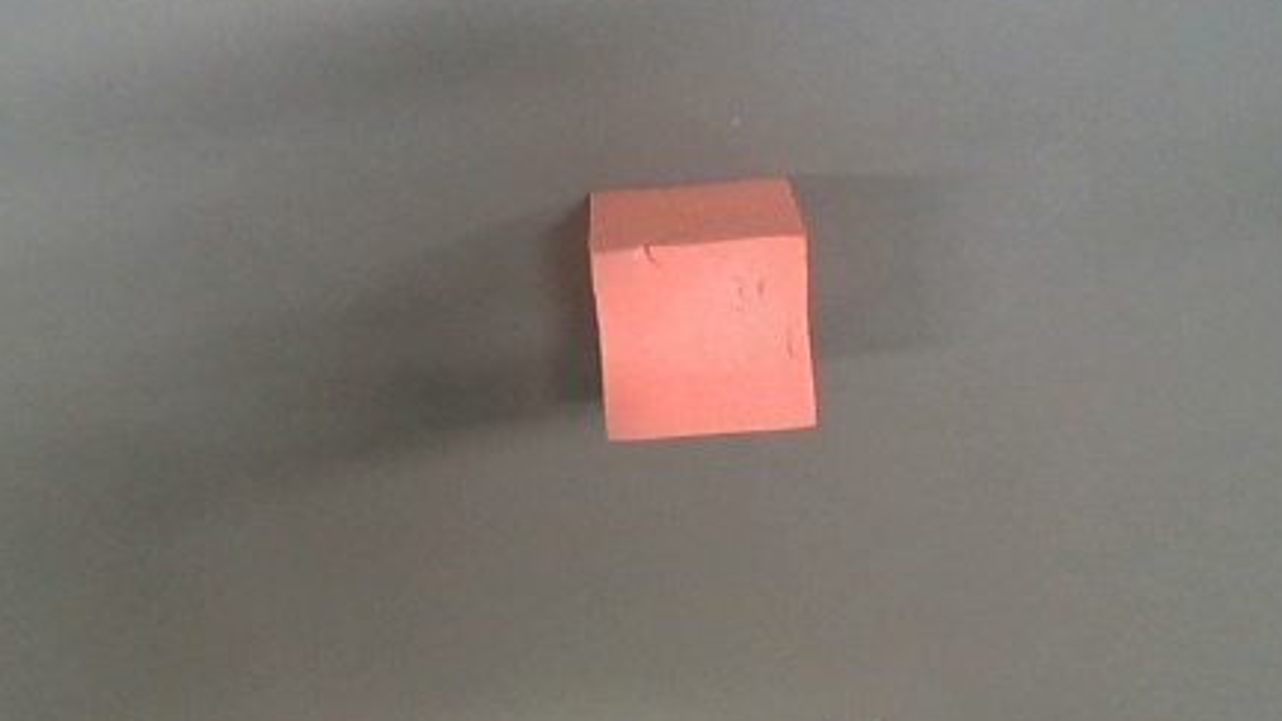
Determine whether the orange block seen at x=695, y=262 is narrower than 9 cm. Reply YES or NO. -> YES.
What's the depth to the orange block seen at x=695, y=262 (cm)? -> 32.9 cm.
